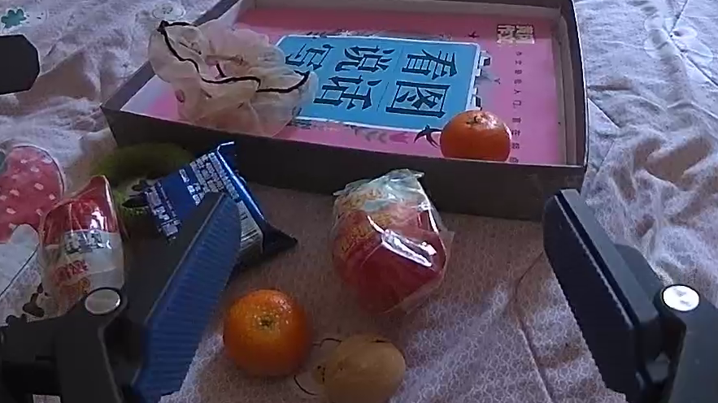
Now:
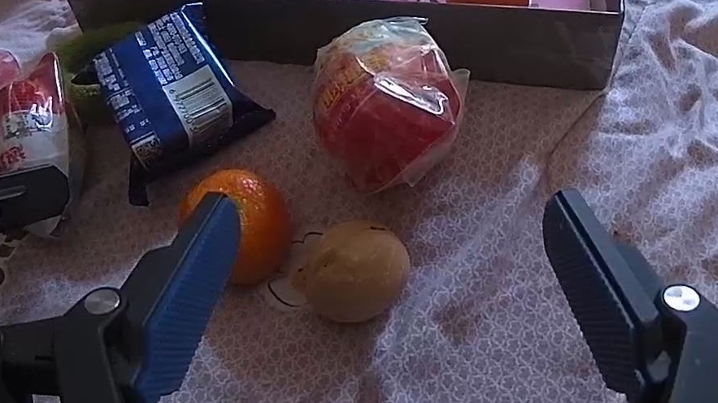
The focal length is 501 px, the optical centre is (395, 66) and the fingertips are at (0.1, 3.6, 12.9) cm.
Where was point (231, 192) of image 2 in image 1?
[266, 309]
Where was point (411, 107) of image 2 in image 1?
[409, 261]
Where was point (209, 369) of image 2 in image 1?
out of view
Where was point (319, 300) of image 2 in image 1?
[334, 391]
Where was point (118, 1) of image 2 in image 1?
[154, 125]
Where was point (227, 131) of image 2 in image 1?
[258, 256]
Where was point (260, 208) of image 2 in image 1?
[289, 321]
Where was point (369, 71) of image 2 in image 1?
[377, 227]
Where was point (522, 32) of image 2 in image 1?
[501, 181]
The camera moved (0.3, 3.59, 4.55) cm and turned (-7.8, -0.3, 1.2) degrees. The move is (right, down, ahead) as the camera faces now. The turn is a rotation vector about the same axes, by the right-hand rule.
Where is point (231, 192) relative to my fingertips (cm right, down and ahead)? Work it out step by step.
Match in image 1: (266, 309)
Lens distortion: too large to triangulate
Depth ≈ 15.6 cm
Right of the camera ≈ -5.4 cm
Down from the camera ≈ 4.2 cm
From the fingertips = (right, down, depth) - fingertips = (-5.4, 4.2, 15.6) - (0.1, 3.6, 12.9) = (-5.5, 0.6, 2.7) cm
Between the fingers? no
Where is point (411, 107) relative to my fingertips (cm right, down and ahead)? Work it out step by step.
Match in image 1: (409, 261)
Lens distortion: too large to triangulate
Depth ≈ 13.9 cm
Right of the camera = (x - centre x) × depth / focal length = (411 - 395) × 13.9 / 501 = 0.4 cm
Down from the camera = (y - centre y) × depth / focal length = (107 - 66) × 13.9 / 501 = 1.1 cm
From the fingertips = (right, down, depth) - fingertips = (0.4, 1.1, 13.9) - (0.1, 3.6, 12.9) = (0.3, -2.5, 1.0) cm
Between the fingers? no
